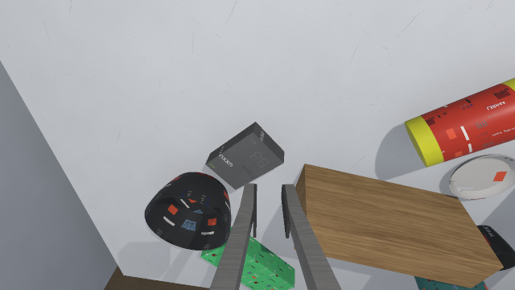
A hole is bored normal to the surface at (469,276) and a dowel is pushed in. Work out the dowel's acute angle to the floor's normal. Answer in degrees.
0
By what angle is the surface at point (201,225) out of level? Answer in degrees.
73
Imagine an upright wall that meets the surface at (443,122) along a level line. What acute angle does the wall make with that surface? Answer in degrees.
26
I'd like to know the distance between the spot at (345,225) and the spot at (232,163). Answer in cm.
14.8
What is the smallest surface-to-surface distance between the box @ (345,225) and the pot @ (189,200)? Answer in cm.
8.8
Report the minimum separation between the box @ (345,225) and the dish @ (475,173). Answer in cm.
0.8
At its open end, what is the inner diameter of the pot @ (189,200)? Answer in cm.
11.7
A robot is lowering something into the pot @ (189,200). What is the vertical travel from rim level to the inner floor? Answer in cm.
5.7
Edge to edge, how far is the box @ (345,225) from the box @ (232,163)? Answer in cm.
3.3
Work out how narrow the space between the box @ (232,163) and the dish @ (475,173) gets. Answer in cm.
20.3
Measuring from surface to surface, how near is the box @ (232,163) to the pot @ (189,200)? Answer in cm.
1.9
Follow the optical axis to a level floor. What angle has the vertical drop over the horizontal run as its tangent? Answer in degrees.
53
